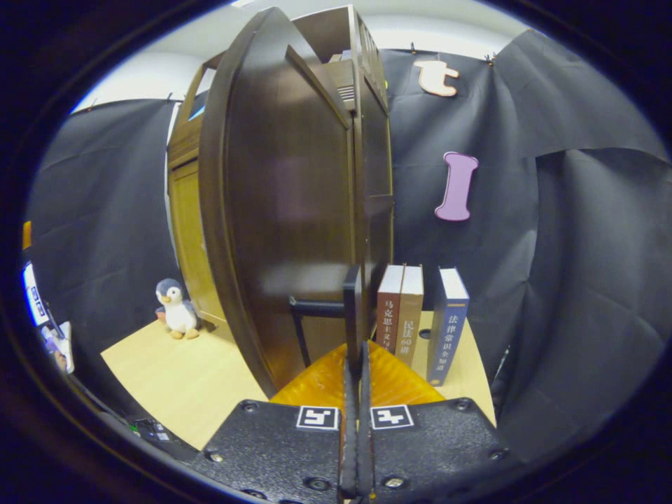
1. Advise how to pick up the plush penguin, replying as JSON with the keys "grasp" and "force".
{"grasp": "around the body", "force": "gentle"}
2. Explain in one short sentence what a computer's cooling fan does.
It moves air through the computer to carry heat away from its parts.
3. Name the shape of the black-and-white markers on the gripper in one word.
Square
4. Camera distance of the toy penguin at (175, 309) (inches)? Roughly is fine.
23 inches.
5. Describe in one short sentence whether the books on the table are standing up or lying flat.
The books are standing upright.
